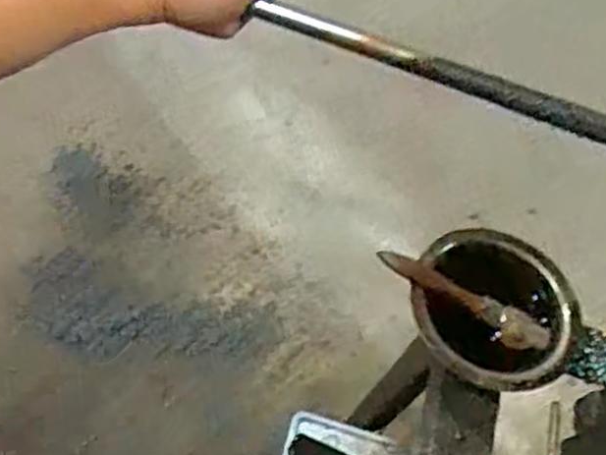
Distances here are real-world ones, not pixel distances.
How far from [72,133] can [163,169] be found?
0.21 metres

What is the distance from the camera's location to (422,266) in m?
0.63

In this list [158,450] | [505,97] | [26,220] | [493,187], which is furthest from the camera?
[493,187]

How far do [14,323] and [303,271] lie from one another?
58.1 cm

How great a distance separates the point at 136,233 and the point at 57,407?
387mm

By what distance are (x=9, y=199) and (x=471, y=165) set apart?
3.161 ft

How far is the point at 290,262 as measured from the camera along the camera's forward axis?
1.53 m

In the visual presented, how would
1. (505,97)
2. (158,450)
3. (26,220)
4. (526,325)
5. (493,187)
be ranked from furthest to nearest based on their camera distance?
(493,187), (26,220), (158,450), (526,325), (505,97)

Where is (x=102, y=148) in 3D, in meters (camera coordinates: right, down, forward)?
(-0.424, -0.166, 1.530)

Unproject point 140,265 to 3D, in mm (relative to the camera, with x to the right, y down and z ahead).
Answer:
(-331, 79, 1494)

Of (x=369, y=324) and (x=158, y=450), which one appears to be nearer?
(x=158, y=450)

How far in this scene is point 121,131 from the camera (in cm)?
154.7

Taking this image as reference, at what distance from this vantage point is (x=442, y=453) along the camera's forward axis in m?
0.63

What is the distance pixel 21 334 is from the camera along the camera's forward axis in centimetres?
131.8

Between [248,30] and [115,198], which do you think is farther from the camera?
[248,30]

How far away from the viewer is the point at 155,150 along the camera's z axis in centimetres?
156.6

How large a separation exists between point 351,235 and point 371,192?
0.11m

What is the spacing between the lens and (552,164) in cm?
159.0

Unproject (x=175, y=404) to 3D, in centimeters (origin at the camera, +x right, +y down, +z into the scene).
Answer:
(-23.1, 31.9, 133.5)

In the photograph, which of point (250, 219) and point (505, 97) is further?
point (250, 219)

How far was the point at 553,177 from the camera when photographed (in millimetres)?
1599

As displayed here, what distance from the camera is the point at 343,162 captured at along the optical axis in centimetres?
163.5

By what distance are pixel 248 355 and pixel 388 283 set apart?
0.31 meters
